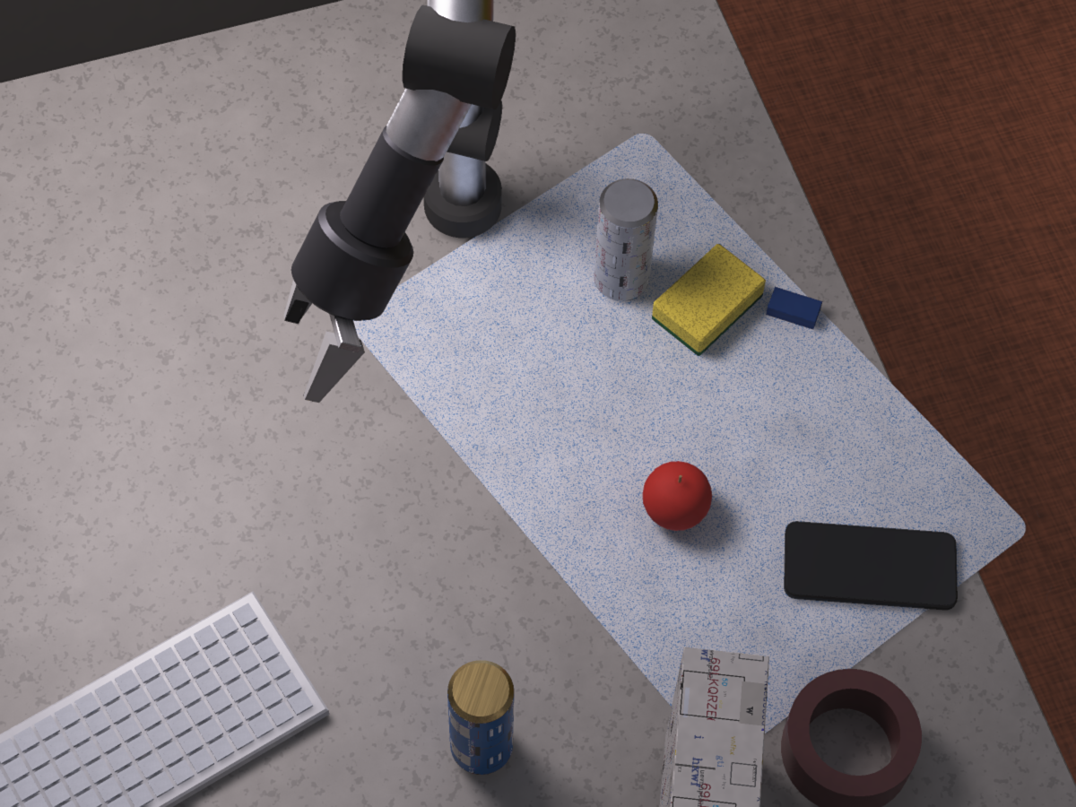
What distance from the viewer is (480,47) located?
4.620 ft

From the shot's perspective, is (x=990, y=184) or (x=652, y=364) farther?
(x=990, y=184)

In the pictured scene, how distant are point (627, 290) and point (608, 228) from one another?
98mm

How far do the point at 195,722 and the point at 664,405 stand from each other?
1.686ft

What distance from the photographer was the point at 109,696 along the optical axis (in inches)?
71.92

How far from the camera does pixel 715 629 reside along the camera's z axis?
1883 millimetres

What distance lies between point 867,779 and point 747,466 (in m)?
0.324

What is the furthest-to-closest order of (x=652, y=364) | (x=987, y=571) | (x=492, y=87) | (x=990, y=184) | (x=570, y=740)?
(x=990, y=184)
(x=987, y=571)
(x=652, y=364)
(x=570, y=740)
(x=492, y=87)

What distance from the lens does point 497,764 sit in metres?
1.801

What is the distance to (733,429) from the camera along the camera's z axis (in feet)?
6.485

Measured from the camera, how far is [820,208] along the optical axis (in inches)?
111.21

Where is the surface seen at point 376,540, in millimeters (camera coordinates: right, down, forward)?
(-144, 122, 1919)

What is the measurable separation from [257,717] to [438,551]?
0.221m

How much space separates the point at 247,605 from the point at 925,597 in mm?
592

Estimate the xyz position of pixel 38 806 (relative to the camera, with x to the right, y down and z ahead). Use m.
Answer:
(-0.412, 0.332, 1.780)

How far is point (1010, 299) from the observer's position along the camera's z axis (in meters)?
2.763

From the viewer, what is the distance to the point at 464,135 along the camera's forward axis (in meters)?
1.940

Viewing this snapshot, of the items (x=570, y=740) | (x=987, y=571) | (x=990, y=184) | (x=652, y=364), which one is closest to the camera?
(x=570, y=740)

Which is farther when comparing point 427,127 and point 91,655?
point 91,655

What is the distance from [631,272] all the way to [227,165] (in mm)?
421

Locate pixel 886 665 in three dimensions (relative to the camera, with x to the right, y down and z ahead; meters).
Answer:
(0.302, 0.227, 1.871)

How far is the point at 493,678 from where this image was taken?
5.631ft

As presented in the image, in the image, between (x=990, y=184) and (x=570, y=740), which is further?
(x=990, y=184)
